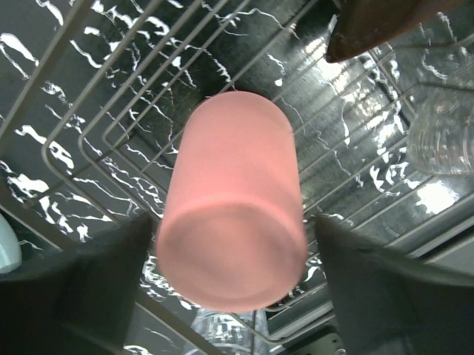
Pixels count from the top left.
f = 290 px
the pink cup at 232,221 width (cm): 5.7
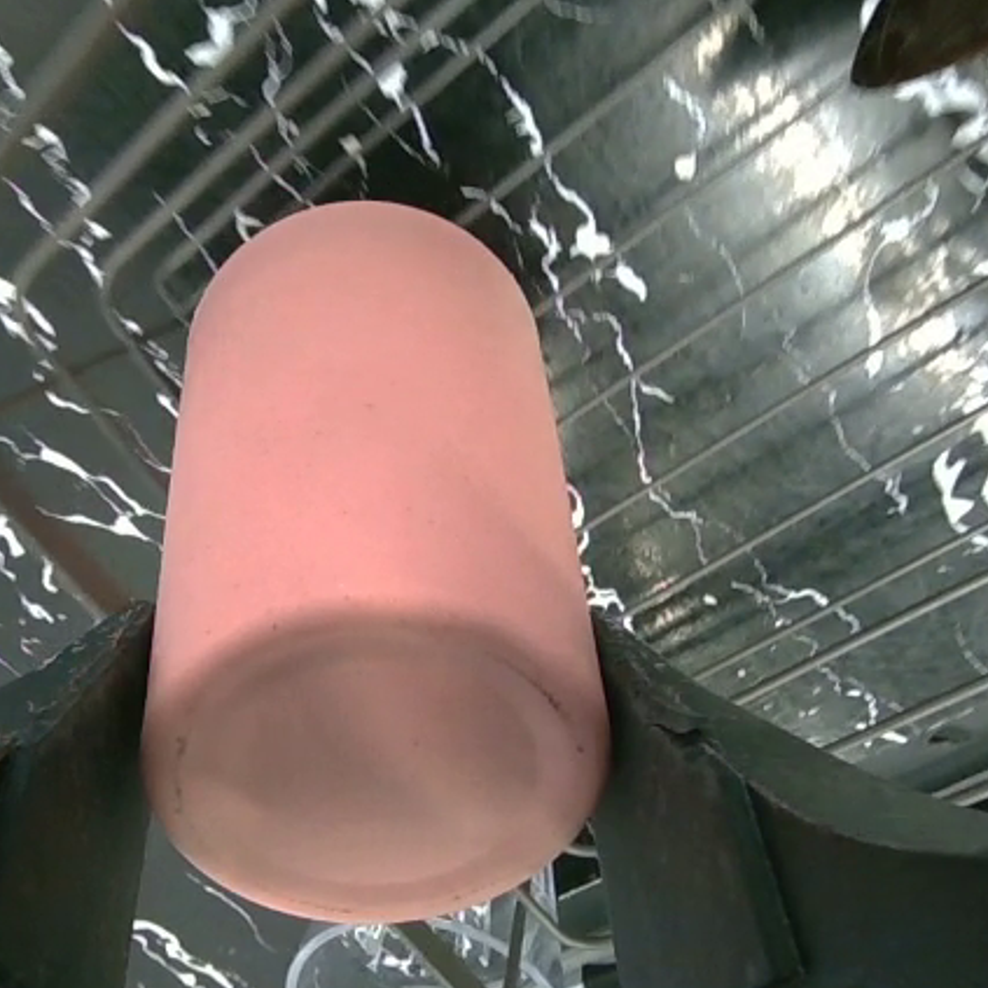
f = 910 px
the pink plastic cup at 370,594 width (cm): 5.7
